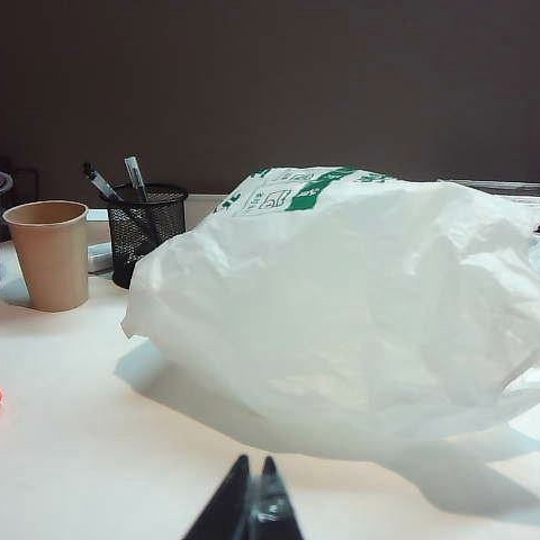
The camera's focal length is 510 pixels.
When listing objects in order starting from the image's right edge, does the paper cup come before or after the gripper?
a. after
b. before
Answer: a
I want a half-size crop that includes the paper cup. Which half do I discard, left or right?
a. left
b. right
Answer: b
